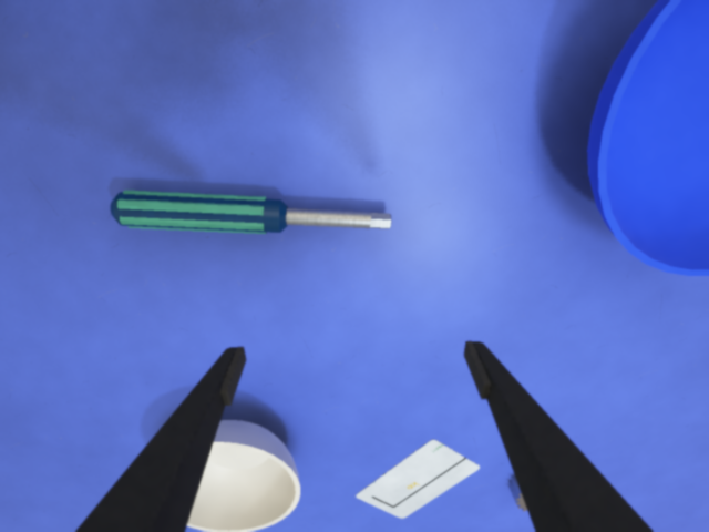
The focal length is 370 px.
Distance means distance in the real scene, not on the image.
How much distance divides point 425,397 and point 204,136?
0.664ft

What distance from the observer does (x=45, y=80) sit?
0.500ft

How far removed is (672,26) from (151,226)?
233 mm

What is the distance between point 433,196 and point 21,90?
182 millimetres

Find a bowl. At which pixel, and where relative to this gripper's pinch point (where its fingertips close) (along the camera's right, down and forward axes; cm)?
(245, 481), offset (-7.8, 12.7, 14.8)

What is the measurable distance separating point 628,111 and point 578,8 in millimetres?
49

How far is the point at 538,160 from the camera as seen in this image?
178 millimetres

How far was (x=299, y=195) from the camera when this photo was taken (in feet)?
0.59

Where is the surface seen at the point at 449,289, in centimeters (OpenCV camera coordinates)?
(5.3, 1.3, 21.0)

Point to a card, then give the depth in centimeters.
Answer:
(418, 479), 28.9 centimeters

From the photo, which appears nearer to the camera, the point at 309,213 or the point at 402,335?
the point at 309,213

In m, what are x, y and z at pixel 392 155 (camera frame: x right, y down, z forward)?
(0.018, -0.051, 0.174)

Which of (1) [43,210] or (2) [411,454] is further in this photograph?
(2) [411,454]

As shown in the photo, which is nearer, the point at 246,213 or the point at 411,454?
the point at 246,213

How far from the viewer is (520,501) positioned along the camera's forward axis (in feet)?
0.94

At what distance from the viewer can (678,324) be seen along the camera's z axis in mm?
230

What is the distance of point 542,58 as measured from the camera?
0.517 feet

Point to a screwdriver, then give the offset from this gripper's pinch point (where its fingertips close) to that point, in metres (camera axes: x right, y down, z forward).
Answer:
(228, 213), offset (-0.056, -0.050, 0.047)

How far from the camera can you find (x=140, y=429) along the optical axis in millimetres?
249

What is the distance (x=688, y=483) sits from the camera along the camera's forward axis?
1.025 ft
